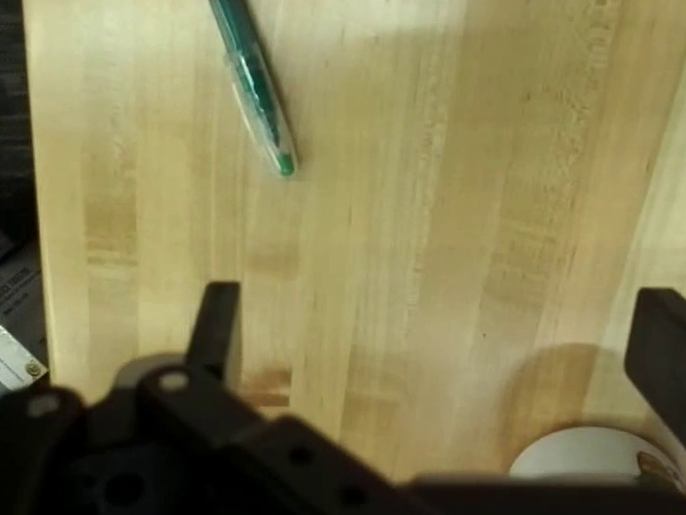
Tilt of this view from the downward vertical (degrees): 28
